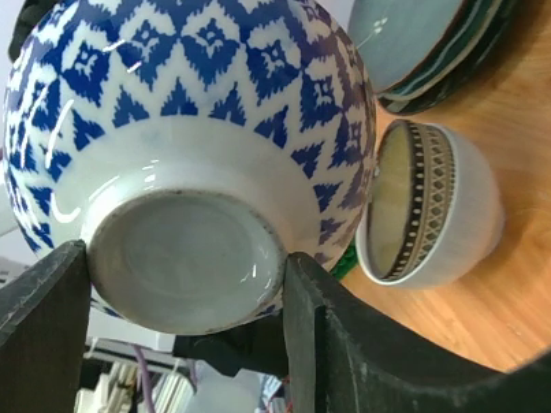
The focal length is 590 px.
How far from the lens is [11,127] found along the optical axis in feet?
0.489

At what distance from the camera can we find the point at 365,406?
74 millimetres

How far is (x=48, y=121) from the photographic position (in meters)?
0.137

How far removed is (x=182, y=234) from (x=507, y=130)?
0.372 metres

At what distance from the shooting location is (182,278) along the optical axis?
0.465 ft

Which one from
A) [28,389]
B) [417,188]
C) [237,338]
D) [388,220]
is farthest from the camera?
[237,338]

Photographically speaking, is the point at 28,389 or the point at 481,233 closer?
the point at 28,389

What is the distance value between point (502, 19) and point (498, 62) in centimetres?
4.2

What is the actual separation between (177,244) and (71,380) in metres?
0.039

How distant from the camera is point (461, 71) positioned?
0.478 metres

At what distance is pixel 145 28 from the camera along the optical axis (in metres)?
0.133

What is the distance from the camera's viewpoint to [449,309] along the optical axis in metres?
0.452

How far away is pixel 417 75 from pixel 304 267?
40.0 cm

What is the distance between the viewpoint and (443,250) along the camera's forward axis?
0.380m

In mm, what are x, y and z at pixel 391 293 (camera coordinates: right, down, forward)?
(98, 75, 524)

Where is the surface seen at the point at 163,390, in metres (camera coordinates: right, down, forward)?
(-0.222, 0.359, 1.141)

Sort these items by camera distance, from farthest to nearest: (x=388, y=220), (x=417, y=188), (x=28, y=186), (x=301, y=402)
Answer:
(x=388, y=220), (x=417, y=188), (x=28, y=186), (x=301, y=402)

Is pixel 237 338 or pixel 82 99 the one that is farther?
pixel 237 338

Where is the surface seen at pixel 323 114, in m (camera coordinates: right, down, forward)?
(0.011, -0.023, 0.147)

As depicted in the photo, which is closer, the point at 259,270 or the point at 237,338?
the point at 259,270

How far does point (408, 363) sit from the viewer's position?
3.07 inches

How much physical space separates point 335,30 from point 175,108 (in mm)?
52

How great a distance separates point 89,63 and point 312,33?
55 millimetres
